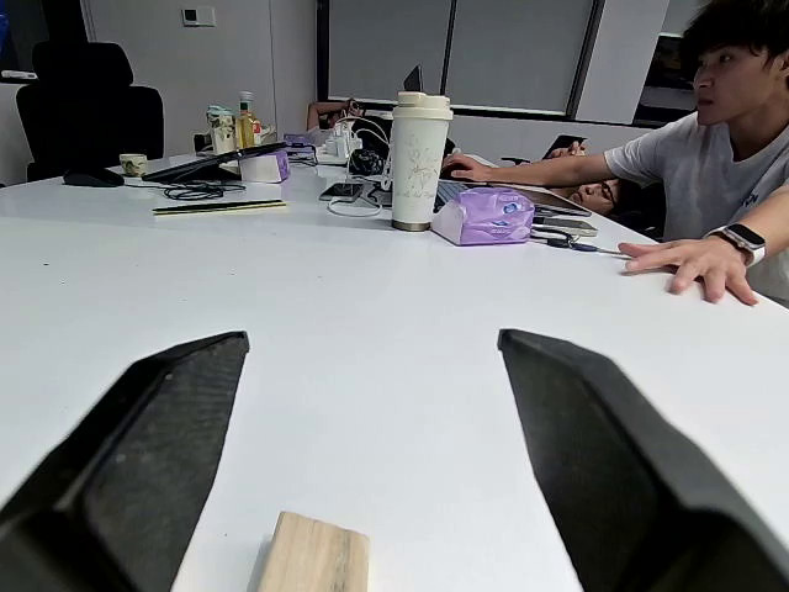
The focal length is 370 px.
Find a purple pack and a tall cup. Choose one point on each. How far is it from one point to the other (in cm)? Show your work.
Purple pack: pixel (487, 216), depth ≈ 51.1 cm
Tall cup: pixel (419, 162), depth ≈ 53.0 cm
Difference across the image ≈ 12.2 cm
Depth difference = 53.0 - 51.1 = 1.9 cm
Total distance = √(difference across the image² + depth difference²) = √(12.2² + 1.9²) = 12.3 cm
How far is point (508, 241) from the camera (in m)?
0.54
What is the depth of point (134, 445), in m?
0.06
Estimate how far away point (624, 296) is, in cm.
41.5
